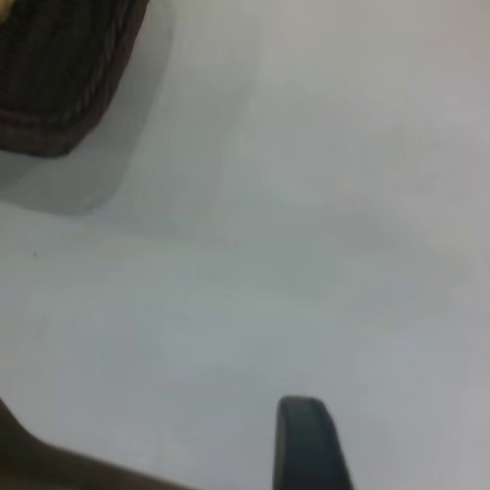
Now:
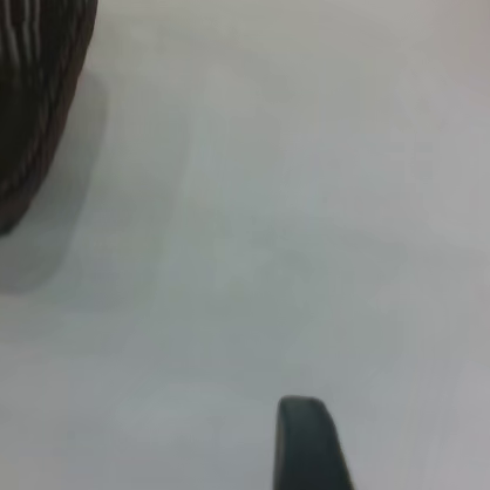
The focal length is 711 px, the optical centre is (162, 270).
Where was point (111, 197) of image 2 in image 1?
[172, 125]
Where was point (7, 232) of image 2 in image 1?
[67, 153]
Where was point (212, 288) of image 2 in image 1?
[266, 227]
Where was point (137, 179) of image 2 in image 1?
[200, 108]
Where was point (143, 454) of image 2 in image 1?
[184, 384]
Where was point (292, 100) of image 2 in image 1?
[370, 30]
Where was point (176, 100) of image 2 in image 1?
[247, 23]
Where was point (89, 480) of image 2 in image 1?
[131, 403]
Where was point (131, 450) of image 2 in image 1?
[173, 379]
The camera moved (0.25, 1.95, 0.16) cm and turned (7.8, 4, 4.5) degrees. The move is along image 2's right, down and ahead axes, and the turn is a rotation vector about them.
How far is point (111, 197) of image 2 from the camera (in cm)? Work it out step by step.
Match in image 1: (172, 125)
Lens distortion: small
Without the rotation = (172, 125) rotated by (-7.8, -4, -4.5) degrees = (115, 225)
Disparity in y = 225 - 197 = 28 px
Pixels from centre = 225 - 270 = -45 px
Depth = (focal length × move down - pixels from centre × move ahead) / disparity = (711 × 1.95 - (-45) × 0.16) / 28 = (1386.45 - (-7.2)) / 28 = 1393.65 / 28 = 49.8 cm
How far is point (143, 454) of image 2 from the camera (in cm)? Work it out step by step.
Match in image 1: (184, 384)
Lens distortion: small
Without the rotation = (184, 384) rotated by (-7.8, -4, -4.5) degrees = (147, 486)
Disparity in y = 486 - 454 = 32 px
Pixels from centre = 486 - 270 = 216 px
Depth = (focal length × move down - pixels from centre × move ahead) / disparity = (711 × 1.95 - 216 × 0.16) / 32 = (1386.45 - 34.56) / 32 = 1351.89 / 32 = 42.2 cm
